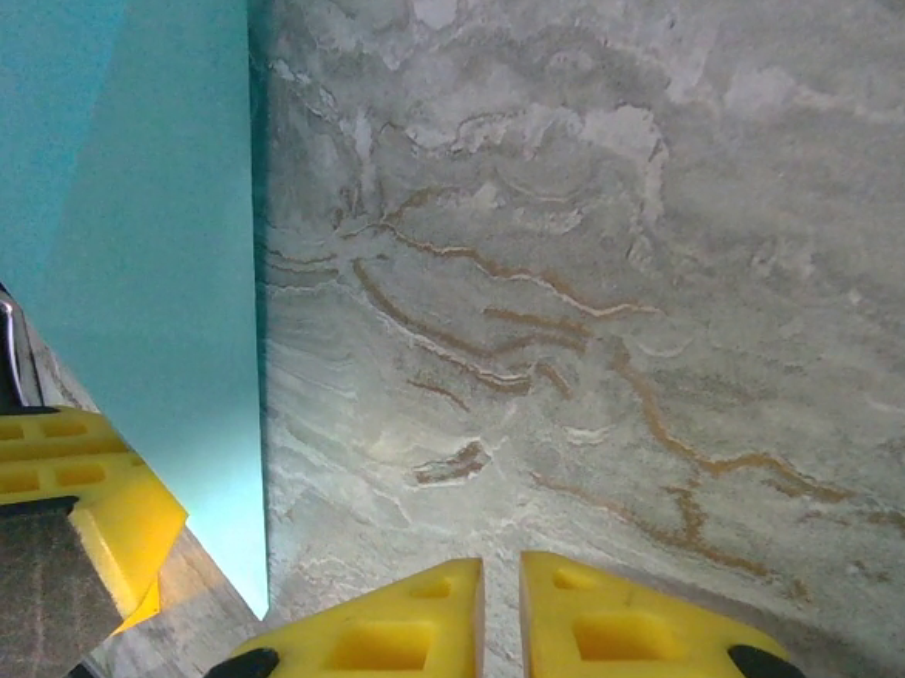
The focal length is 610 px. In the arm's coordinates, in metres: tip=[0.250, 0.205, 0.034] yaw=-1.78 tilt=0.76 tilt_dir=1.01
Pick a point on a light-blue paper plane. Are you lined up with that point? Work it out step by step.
Light-blue paper plane: pixel (176, 340)
Where the gripper would land, going straight down: (579, 534)
Gap right in the picture ≈ -0.110 m
Gap up in the picture ≈ 0.028 m
Picture right, in the arm's axes = (cos(yaw), sin(yaw)) = (cos(-1.78), sin(-1.78)) = (-0.208, -0.978)
Picture up, in the arm's axes = (-sin(yaw), cos(yaw)) = (0.978, -0.208)
Move = gap right * picture right + gap up * picture up = -0.110 * (-0.208, -0.978) + 0.028 * (0.978, -0.208) = (0.050, 0.102) m
New position = tip + move = (0.250, 0.205) + (0.050, 0.102) = (0.300, 0.307) m
Length of the move = sqrt(0.050^2 + 0.102^2) = 0.114 m
Lined up (within 0.02 m)? 0.114 >= 0.02, so no
